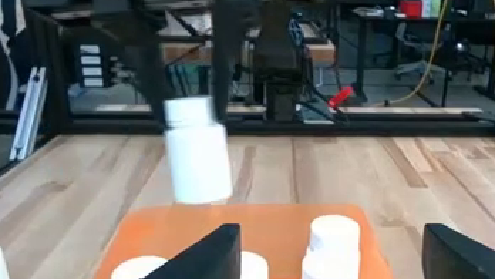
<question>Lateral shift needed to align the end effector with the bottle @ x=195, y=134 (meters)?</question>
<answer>left by 0.076 meters</answer>
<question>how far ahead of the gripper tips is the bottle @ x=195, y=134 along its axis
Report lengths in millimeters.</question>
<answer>190 millimeters</answer>
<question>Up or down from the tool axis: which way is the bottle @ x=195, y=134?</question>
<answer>down</answer>
